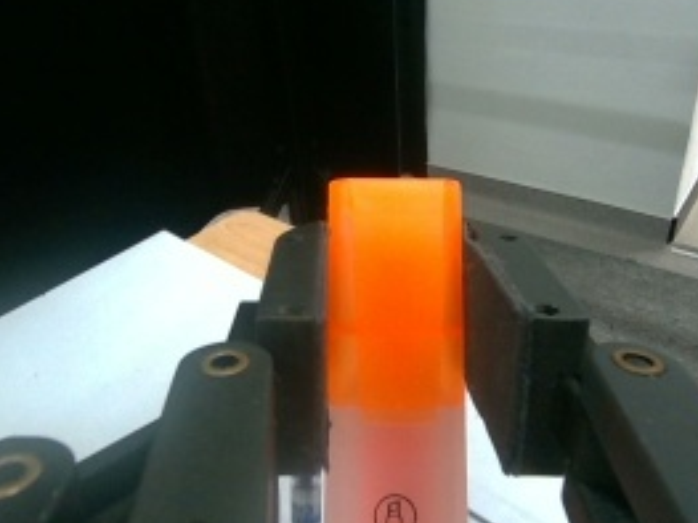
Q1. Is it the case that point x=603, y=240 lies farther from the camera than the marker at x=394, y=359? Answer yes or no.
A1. Yes

